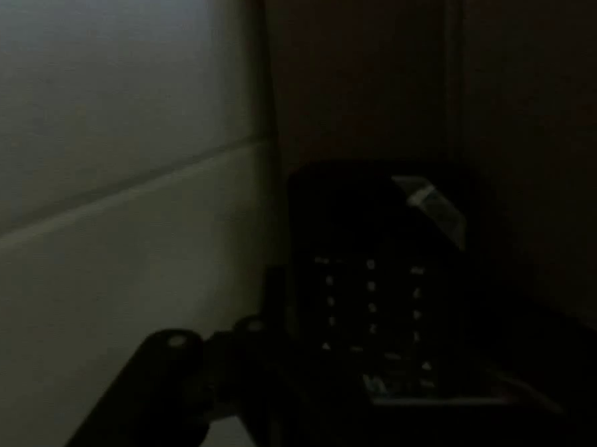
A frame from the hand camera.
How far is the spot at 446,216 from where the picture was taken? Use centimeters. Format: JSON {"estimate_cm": 13.2}
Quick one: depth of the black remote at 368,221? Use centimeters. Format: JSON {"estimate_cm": 14.1}
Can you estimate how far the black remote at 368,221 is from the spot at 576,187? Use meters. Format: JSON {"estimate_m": 0.055}
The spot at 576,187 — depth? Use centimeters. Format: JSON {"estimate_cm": 13.0}
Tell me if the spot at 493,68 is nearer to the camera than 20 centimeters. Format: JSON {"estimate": true}
